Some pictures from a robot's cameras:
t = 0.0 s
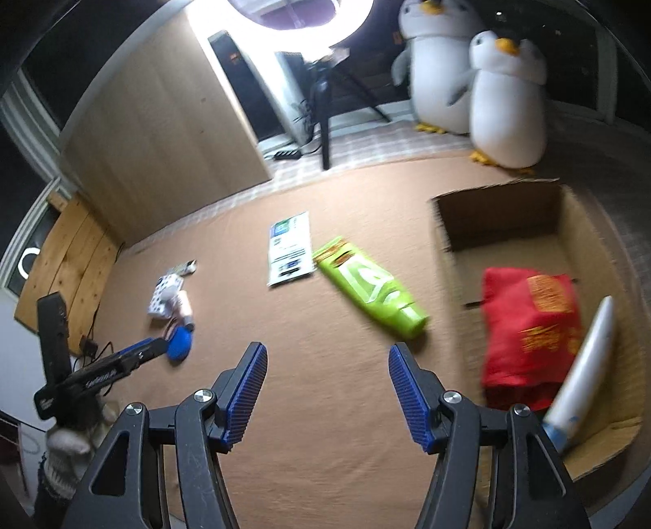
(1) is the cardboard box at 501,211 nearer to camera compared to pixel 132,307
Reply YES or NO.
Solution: YES
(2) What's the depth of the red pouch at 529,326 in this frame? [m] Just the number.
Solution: 0.137
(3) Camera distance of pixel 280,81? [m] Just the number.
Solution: 0.363
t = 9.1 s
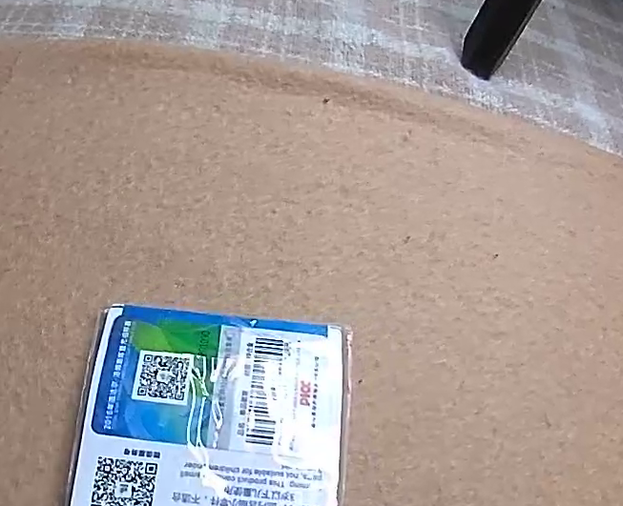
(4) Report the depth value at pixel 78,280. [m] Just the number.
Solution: 0.137
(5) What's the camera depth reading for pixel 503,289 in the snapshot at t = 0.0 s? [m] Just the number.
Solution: 0.175
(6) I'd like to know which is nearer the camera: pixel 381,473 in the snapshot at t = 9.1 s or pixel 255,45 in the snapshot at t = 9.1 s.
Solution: pixel 381,473 in the snapshot at t = 9.1 s
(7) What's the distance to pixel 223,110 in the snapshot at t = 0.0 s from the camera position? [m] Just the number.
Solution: 0.339
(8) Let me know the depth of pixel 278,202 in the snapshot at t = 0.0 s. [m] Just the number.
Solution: 0.394
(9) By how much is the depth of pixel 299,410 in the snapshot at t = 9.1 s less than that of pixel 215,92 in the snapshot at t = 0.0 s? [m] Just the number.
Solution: 0.188
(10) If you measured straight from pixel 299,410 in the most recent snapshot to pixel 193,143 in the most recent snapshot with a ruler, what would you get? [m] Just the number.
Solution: 0.083
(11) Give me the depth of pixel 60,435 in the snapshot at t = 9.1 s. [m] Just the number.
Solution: 0.117
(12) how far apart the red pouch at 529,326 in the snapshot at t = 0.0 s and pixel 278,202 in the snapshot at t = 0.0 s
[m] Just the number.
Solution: 0.380
